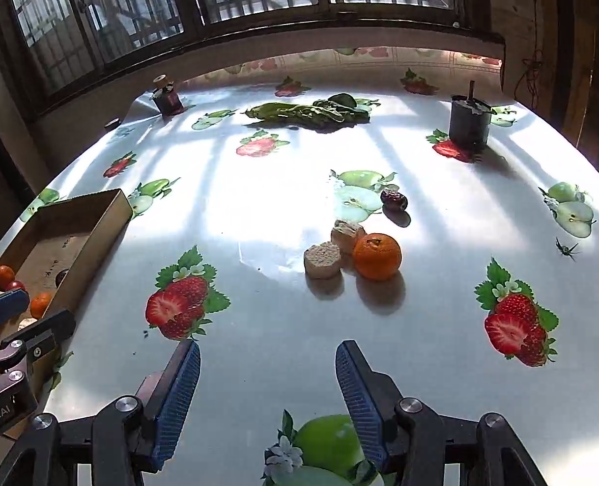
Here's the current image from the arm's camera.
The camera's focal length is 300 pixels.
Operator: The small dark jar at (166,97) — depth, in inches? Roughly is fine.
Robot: 23 in from the camera.
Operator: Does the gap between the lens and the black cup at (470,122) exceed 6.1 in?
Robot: Yep.
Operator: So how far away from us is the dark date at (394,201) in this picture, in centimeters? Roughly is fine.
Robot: The camera is 26 cm from the dark date at (394,201).
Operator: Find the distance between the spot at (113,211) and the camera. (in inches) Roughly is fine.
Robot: Approximately 11 in.
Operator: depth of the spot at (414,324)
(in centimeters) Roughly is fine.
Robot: The depth is 19 cm.
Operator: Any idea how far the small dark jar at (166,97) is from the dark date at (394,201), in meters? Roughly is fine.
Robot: Roughly 0.59 m.
